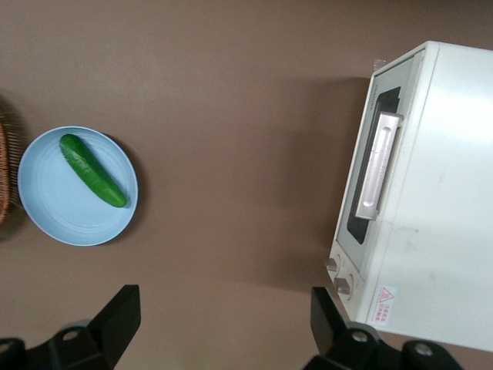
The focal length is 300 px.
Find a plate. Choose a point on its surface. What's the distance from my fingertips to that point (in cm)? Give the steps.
Where the fingertips would meet: pixel (231, 287), depth ≈ 15.5 cm
Plate: pixel (58, 202), depth ≈ 57.1 cm
Ahead = object depth - fingertip depth = 57.1 - 15.5 = 41.6 cm
Right of the fingertips ≈ -36.1 cm
Down from the fingertips ≈ -2.1 cm
Distance = √(ahead² + right² + down²) = √(41.6² + (-36.1)² + (-2.1)²) = 55.1 cm
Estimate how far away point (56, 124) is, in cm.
55.3
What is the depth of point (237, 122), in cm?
54.7
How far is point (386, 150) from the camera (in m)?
0.364
